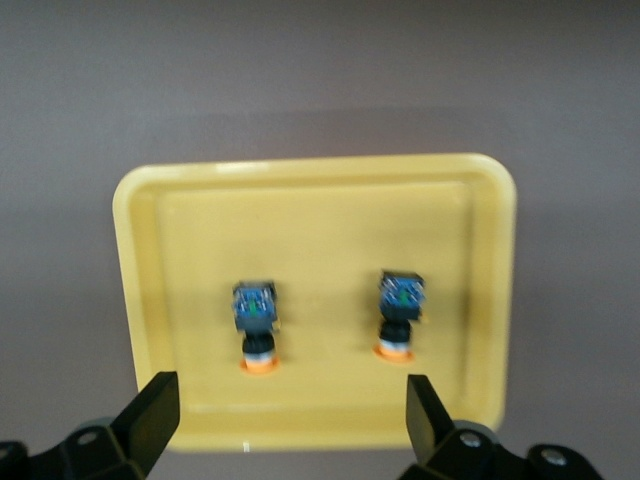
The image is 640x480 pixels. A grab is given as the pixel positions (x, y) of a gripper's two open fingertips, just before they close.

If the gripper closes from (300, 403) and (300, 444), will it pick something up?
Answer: Yes

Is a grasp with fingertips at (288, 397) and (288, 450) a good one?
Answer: Yes

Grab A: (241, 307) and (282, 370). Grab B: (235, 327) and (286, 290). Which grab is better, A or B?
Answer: B

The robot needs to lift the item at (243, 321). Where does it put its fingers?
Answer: [[231, 325], [290, 322]]

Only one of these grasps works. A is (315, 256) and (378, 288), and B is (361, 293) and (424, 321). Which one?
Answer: B

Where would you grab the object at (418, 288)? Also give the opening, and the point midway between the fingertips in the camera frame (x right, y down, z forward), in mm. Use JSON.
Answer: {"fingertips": [[366, 309], [424, 314]], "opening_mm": 54, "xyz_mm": [68, 65, 359]}

